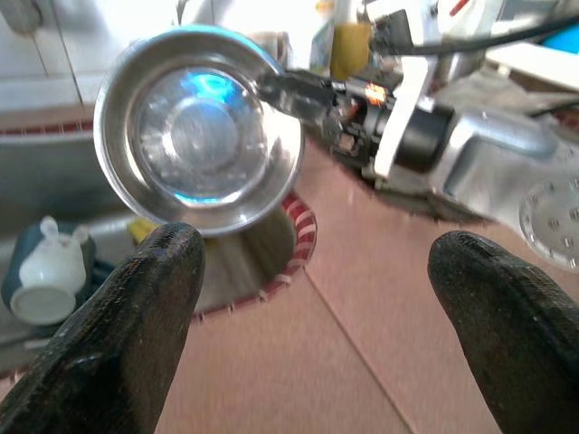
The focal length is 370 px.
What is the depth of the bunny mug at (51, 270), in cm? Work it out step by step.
Physical size ≈ 11.2 cm
Edges: (34, 324), (66, 224)
Size in pixels = √((66 - 34)² + (324 - 224)²) = 105 px
Depth = focal length × physical size / size in pixels = 370 × 11.2 / 105 = 39.5 cm
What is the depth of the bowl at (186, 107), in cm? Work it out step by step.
Physical size ≈ 14.6 cm
Edges: (162, 34), (229, 231)
Size in pixels = √((229 - 162)² + (231 - 34)²) = 208 px
Depth = focal length × physical size / size in pixels = 370 × 14.6 / 208 = 26.0 cm
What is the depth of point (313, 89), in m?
0.24
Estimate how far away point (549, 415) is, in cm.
6.1
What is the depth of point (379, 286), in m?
0.25
